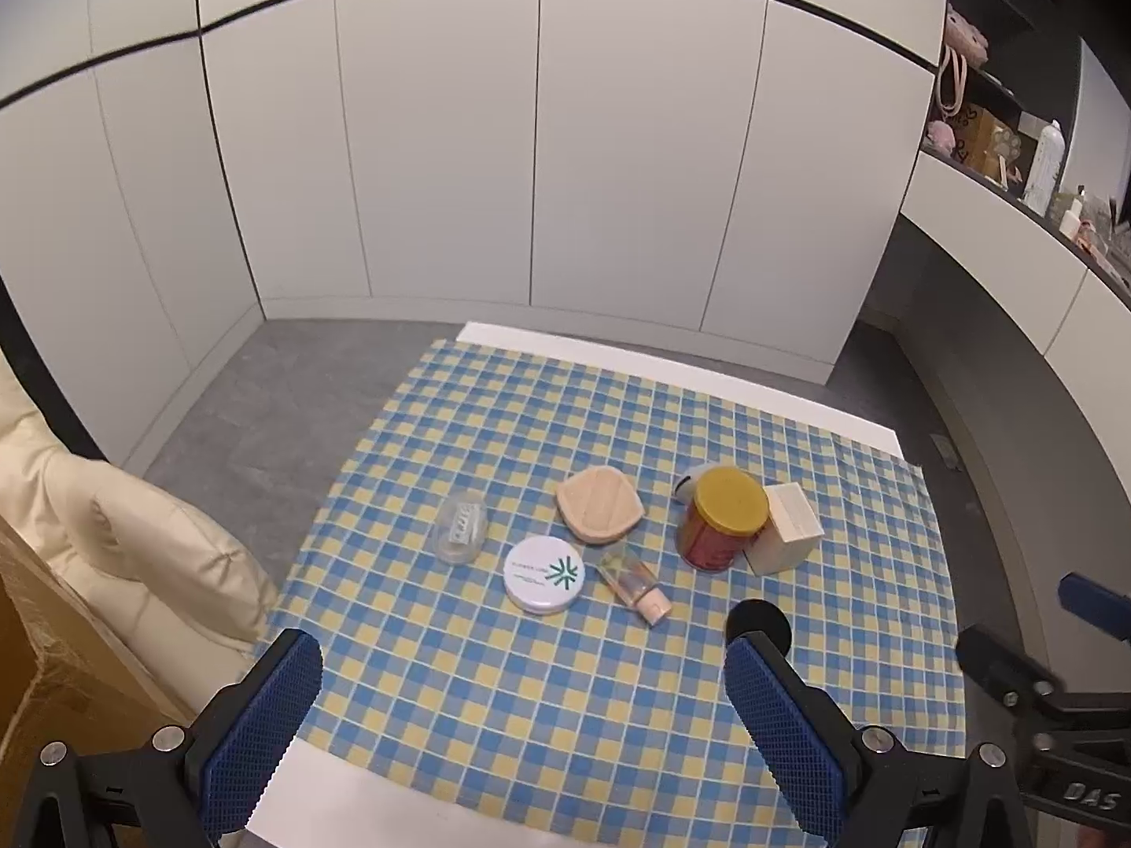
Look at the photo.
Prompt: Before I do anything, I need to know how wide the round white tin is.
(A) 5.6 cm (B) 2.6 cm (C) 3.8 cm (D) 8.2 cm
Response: A

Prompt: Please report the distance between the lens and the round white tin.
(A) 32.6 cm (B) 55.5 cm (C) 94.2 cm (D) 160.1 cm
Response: A

